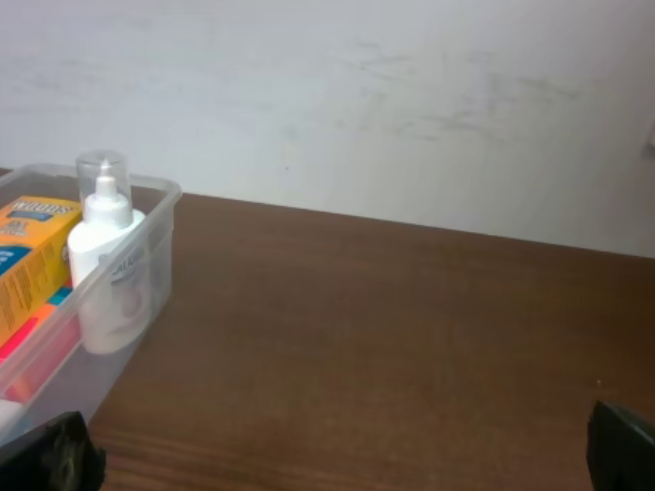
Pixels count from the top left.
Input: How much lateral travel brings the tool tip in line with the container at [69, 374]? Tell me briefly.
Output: From here, 13.9 cm left.
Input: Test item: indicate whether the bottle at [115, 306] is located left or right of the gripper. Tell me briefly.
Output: It's left for the bottle at [115, 306].
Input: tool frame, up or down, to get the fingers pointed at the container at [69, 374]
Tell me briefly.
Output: It's down.
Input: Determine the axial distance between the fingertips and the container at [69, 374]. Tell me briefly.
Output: Roughly 14.1 cm ahead of the tips.
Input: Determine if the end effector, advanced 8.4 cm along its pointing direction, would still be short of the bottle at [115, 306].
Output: Yes.
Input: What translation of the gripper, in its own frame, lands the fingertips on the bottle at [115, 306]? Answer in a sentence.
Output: Move the gripper 13.3 cm left, 8.2 cm down and 19.6 cm forward.
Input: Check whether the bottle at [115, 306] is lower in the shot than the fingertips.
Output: No.
